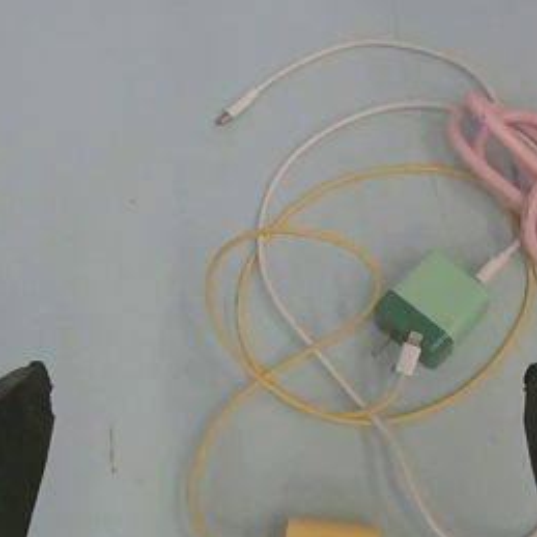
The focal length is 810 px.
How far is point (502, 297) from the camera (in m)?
0.419
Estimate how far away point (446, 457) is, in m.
0.391
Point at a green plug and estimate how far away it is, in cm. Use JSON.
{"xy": [438, 301], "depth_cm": 39.3}
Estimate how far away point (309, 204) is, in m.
0.456
